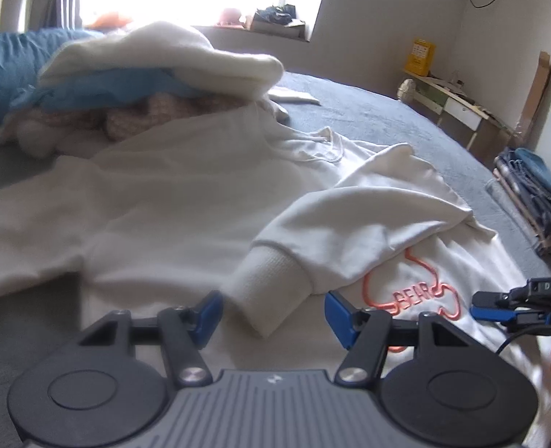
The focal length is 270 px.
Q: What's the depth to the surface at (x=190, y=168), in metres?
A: Approximately 0.280 metres.
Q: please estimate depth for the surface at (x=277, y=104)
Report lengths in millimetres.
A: Approximately 530 millimetres.
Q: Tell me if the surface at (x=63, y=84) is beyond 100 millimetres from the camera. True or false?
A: True.
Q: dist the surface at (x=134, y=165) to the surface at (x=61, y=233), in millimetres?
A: Approximately 110 millimetres.
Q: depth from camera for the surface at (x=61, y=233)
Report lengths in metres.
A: Approximately 0.184 metres.
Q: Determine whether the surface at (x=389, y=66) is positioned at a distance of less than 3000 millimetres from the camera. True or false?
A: True.
